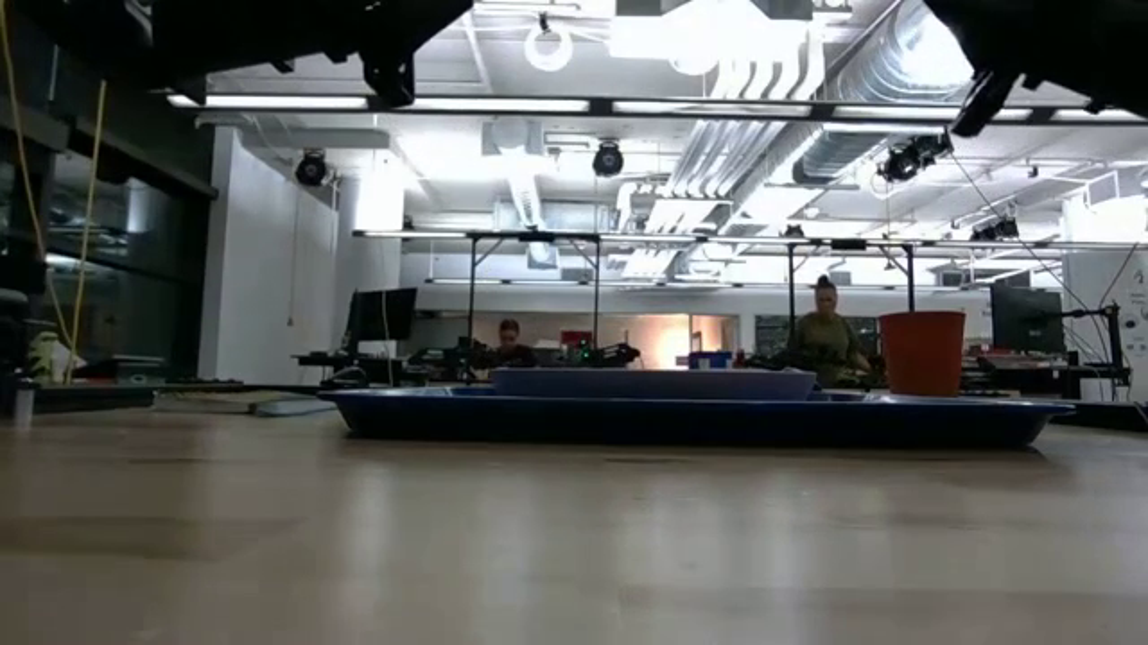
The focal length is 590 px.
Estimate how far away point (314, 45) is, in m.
0.41
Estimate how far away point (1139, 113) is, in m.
0.39
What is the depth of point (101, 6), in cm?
37.6
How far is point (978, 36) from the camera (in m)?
0.41
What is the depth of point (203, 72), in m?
0.43
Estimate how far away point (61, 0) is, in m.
0.37
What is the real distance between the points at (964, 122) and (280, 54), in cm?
51.9
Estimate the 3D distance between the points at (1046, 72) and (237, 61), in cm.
56.1
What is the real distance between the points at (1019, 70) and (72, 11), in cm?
64.8
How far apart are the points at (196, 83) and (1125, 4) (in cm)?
62.5
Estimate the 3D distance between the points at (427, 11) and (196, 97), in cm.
18.0
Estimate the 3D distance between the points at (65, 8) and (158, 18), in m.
0.05
